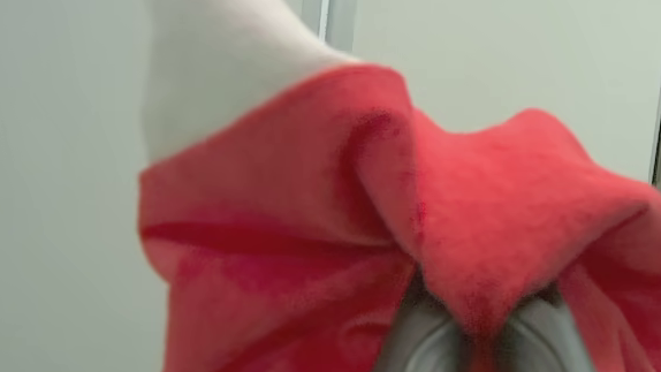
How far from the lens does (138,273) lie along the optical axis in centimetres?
73.6

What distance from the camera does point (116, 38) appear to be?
691 millimetres

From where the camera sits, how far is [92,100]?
689mm

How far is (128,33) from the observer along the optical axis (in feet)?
2.281

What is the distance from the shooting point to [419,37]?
3.054 ft

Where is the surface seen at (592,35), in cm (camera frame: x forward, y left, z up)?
(120.0, -59.7, 35.1)

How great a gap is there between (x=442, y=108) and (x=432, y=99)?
28 millimetres

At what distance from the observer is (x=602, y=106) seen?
1249 mm

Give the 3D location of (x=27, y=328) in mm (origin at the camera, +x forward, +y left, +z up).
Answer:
(685, 317, -153)

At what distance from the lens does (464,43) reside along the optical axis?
0.988m

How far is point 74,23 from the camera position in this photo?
0.668 m

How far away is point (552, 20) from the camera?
111.4 centimetres

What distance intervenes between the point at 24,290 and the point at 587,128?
108.6 cm

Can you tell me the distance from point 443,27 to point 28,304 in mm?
706

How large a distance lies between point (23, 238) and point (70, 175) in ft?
0.261

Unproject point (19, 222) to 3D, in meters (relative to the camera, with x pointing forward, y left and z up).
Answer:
(0.668, 0.315, -0.038)
